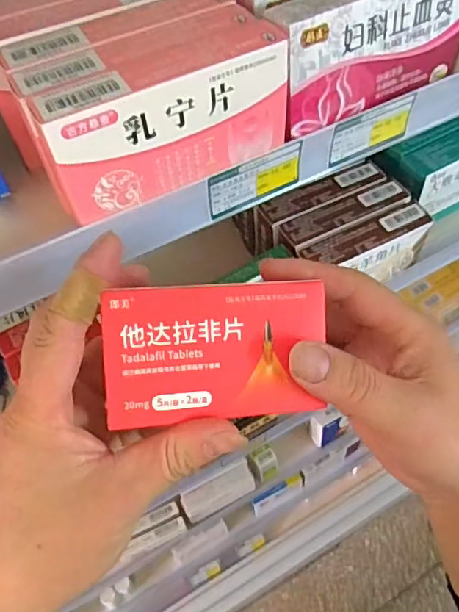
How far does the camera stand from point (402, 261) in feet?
1.775

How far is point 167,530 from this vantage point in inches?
32.25

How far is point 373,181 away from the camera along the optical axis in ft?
1.778

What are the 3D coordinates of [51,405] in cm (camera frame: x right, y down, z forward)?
(-7.2, 4.0, 21.7)

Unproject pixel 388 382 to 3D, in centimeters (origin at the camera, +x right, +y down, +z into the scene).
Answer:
(7.0, 3.4, 23.0)

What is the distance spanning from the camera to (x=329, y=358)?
0.753 feet

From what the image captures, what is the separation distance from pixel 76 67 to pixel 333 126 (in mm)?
165

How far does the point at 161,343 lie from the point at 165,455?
48 mm

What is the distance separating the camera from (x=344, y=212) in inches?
20.56

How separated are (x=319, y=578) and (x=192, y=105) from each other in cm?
132.0

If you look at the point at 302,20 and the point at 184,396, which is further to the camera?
the point at 302,20

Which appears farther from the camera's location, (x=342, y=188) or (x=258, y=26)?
(x=342, y=188)

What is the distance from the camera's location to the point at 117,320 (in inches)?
8.96

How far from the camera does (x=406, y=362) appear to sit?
25.3 centimetres

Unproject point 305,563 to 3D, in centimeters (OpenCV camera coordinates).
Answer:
(19.5, 65.7, 132.4)

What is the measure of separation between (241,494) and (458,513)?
2.102 feet

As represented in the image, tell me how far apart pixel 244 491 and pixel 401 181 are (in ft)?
1.841

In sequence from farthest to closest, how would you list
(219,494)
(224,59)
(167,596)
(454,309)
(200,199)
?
1. (167,596)
2. (219,494)
3. (454,309)
4. (200,199)
5. (224,59)

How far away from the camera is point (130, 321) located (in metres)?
0.229

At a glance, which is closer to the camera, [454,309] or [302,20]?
[302,20]

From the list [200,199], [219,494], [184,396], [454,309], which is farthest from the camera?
[219,494]

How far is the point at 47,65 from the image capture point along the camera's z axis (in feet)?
0.940

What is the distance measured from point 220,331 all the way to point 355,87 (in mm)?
206
